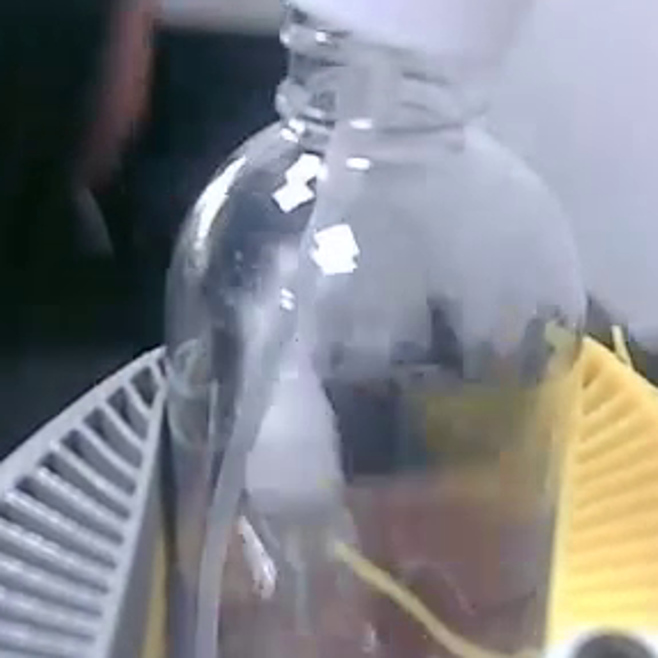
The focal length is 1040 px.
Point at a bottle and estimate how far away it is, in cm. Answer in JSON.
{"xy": [377, 285], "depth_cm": 9.5}
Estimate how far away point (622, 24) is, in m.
1.26
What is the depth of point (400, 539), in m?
0.10
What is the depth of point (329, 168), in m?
0.10
